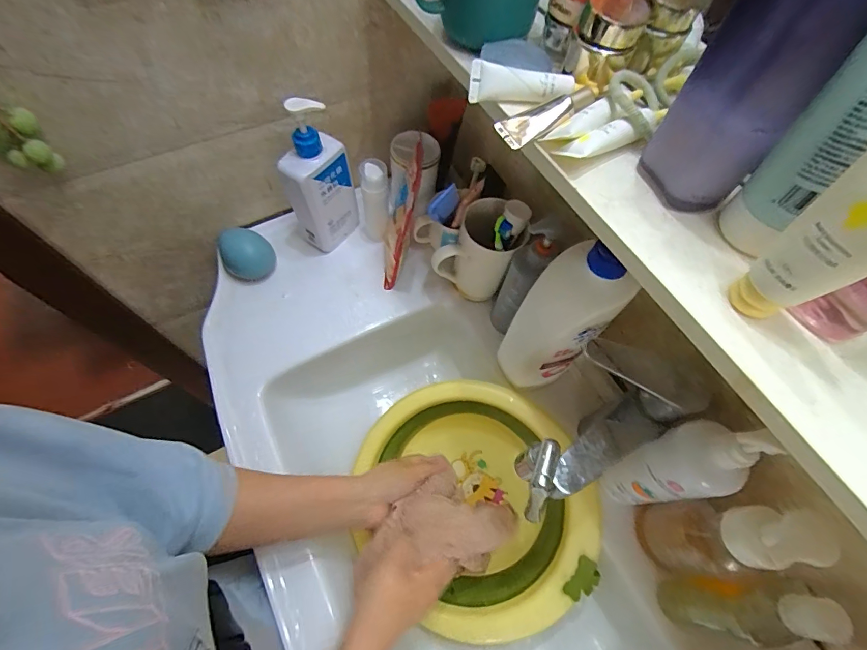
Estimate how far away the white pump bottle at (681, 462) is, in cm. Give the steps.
Opposite edges: (608, 469), (785, 453)
Physical size ≈ 16.6 cm
Apparent size = √((785 - 608)² + (469 - 453)²) = 178 px
Focal length ≈ 410 px
Distance = focal length · physical size / apparent size = 410 · 16.6 / 178 = 38.2 cm
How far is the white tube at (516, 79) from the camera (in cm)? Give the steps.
Opposite edges: (469, 80), (574, 80)
Physical size ≈ 8.0 cm
Apparent size = 574 - 469 = 105 px
Distance = focal length · physical size / apparent size = 410 · 8.0 / 105 = 31.2 cm
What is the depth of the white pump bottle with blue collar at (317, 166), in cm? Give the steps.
Opposite edges: (297, 97), (331, 251)
Physical size ≈ 20.5 cm
Apparent size = √((331 - 297)² + (251 - 97)²) = 158 px
Distance = focal length · physical size / apparent size = 410 · 20.5 / 158 = 53.2 cm
